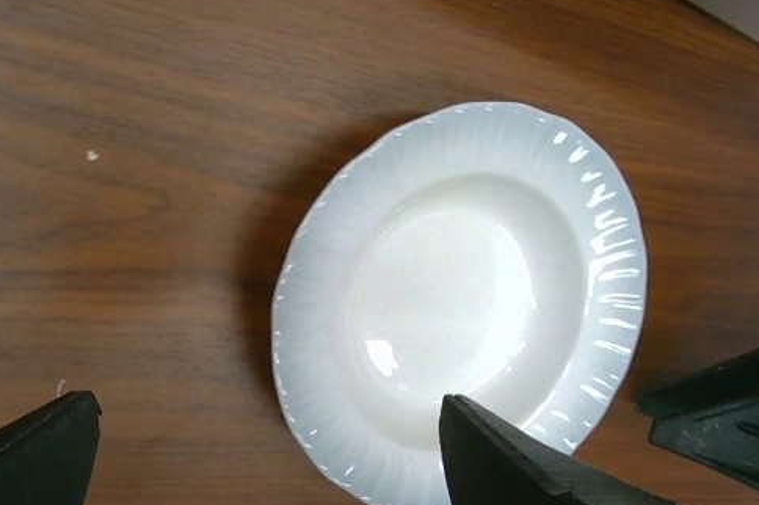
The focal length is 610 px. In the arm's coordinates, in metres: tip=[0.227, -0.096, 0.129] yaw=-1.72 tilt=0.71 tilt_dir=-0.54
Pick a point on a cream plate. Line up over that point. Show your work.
Cream plate: pixel (468, 259)
Where the gripper would land: (190, 312)
Offset right in the picture ~ 0.128 m
Offset up in the picture ~ 0.019 m
Picture right, in the arm's axes = (cos(yaw), sin(yaw)) = (cos(-1.72), sin(-1.72)) = (-0.149, -0.989)
Picture up, in the arm's axes = (-sin(yaw), cos(yaw)) = (0.989, -0.149)
Move = offset right * picture right + offset up * picture up = 0.128 * (-0.149, -0.989) + 0.019 * (0.989, -0.149) = (0.000, -0.129) m
New position = tip + move = (0.227, -0.096) + (0.000, -0.129) = (0.227, -0.225) m
Length of the move = sqrt(0.000**2 + (-0.129)**2) = 0.129 m
Already lined up (within 0.02 m)? 0.129 >= 0.02, so no
